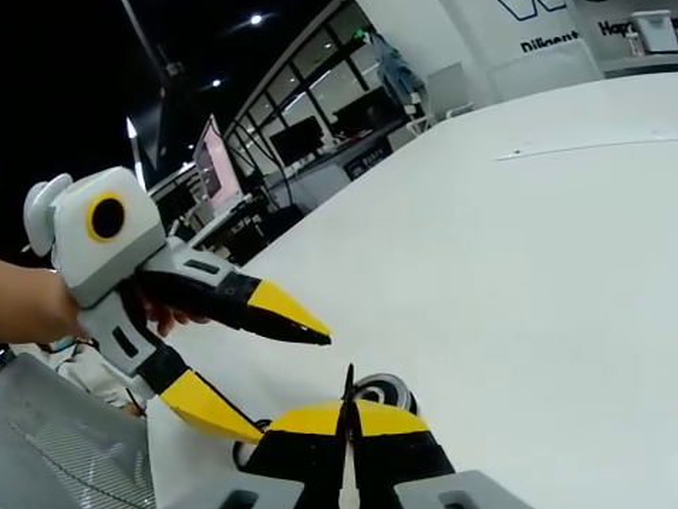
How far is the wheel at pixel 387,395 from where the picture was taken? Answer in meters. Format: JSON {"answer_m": 0.143}
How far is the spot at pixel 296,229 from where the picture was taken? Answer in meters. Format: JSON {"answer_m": 0.675}
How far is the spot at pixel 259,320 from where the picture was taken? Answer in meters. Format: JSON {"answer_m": 0.159}
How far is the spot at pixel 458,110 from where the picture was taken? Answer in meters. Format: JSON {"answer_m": 1.846}
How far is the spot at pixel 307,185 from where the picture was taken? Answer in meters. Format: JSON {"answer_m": 2.325}
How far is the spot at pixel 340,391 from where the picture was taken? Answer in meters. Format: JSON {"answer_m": 0.188}
